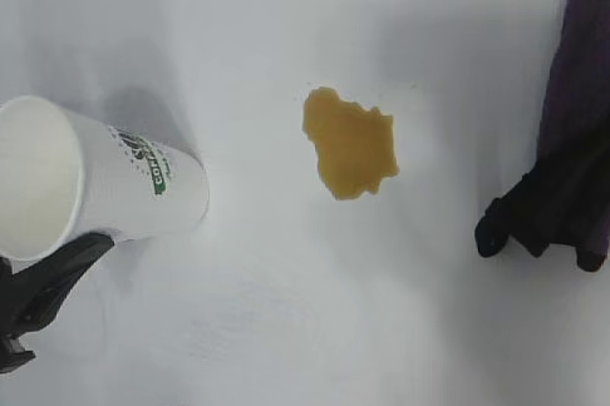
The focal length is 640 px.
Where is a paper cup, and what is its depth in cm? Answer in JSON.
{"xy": [70, 176], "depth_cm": 34.3}
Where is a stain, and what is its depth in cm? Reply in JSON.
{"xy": [353, 137], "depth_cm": 35.4}
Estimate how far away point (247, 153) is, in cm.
40.2
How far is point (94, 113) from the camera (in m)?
0.490
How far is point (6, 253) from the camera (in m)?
0.338
